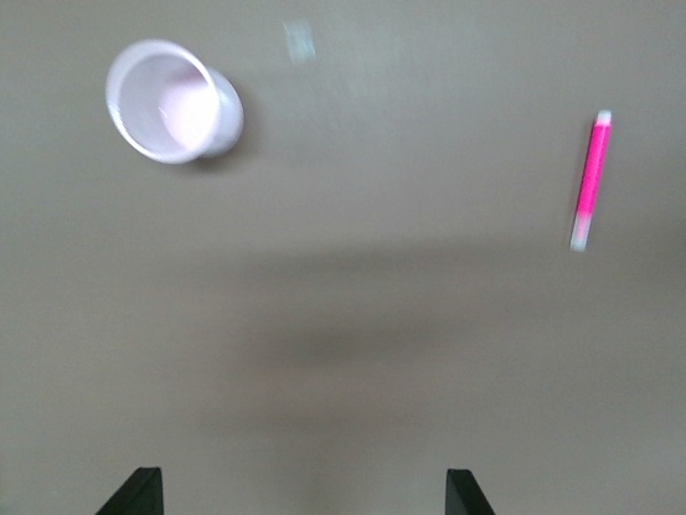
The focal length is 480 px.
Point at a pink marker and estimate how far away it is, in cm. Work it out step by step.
Location: (601, 132)
Endpoints: (577, 249), (605, 111)
Size in the image = sqrt((605 - 577)**2 + (249 - 111)**2) = 141 px
Real size ~ 13.6 cm
Depth = focal length * real size / size in the image = 480 * 13.6 / 141 = 46.3 cm
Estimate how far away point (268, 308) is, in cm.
53.5
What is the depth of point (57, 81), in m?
0.466
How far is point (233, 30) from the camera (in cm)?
44.5
